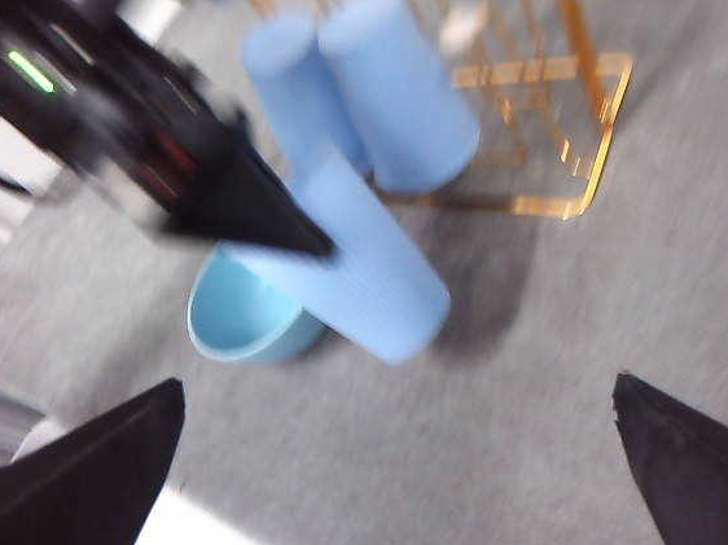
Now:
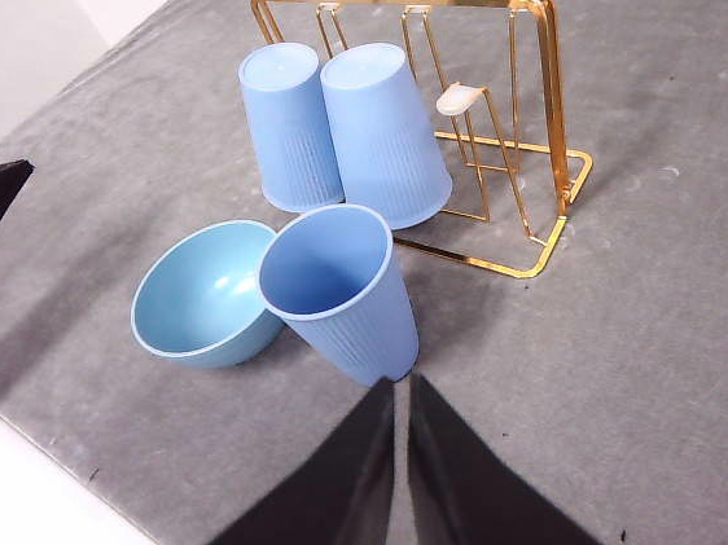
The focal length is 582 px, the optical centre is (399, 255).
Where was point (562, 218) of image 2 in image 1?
[605, 140]
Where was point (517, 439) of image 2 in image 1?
[590, 386]
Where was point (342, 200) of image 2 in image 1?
[370, 169]
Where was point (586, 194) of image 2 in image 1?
[626, 110]
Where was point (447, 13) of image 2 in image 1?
out of view
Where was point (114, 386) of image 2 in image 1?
[189, 396]
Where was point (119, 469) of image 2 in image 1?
[206, 474]
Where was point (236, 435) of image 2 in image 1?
[308, 425]
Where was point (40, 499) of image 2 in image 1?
hidden
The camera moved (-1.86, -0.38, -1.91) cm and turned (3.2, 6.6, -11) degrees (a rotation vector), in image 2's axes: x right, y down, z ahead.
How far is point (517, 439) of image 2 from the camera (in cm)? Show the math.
Same point in image 1: (590, 386)
Lens distortion: small
With the camera's turn undone = (590, 386) rotated by (-3.2, -6.6, 11) degrees = (490, 444)
Disparity in x = 490 − 517 = -27 px
Pixels from centre = 490 − 399 = 91 px
Depth = (focal length × move right − pixels from centre × move ahead) / disparity = (582 × (-1.86) − 91 × (-1.91)) / (-27) = (-1082.52 − (-173.81)) / (-27) = -908.71 / (-27) = 33.7 cm
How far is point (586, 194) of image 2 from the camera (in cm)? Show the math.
Same point in image 1: (626, 110)
Lens distortion: small
With the camera's turn undone = (626, 110) rotated by (-3.2, -6.6, 11) degrees = (569, 186)
Disparity in x = 569 − 586 = -17 px
Pixels from centre = 569 − 399 = 170 px
Depth = (focal length × move right − pixels from centre × move ahead) / disparity = (582 × (-1.86) − 170 × (-1.91)) / (-17) = (-1082.52 − (-324.7)) / (-17) = -757.82 / (-17) = 44.6 cm
